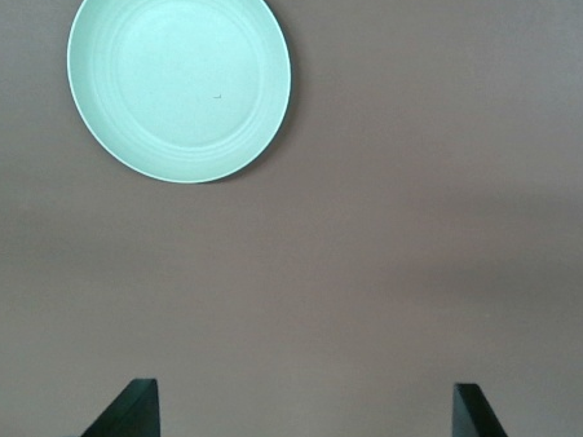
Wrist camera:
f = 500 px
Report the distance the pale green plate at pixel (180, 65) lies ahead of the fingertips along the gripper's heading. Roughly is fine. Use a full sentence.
Along the tool axis, the pale green plate at pixel (180, 65) sits beyond the tool tip by 38 centimetres.

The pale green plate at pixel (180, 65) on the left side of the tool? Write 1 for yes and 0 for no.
1

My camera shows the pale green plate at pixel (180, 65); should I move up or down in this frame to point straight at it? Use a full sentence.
In the wrist camera image, pointing straight at the pale green plate at pixel (180, 65) requires the gripper to move up.

